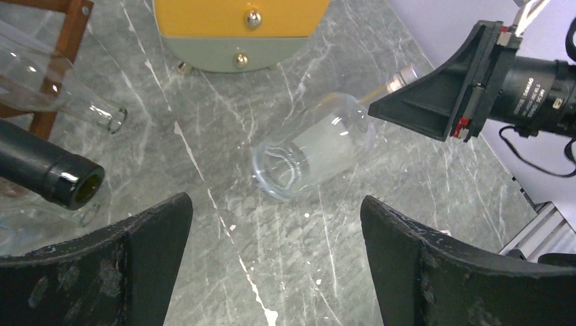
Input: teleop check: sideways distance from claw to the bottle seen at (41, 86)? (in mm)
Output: It comes to 206 millimeters left.
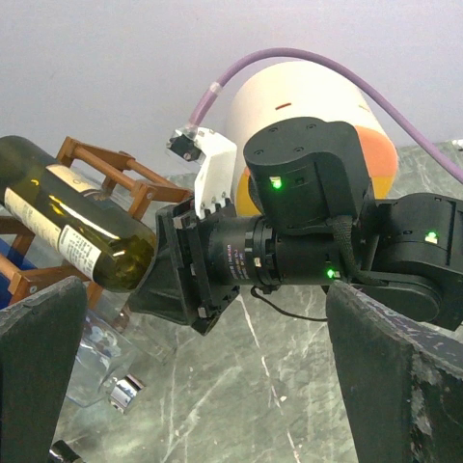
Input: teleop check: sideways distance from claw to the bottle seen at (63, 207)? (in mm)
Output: It comes to 149 millimeters left.
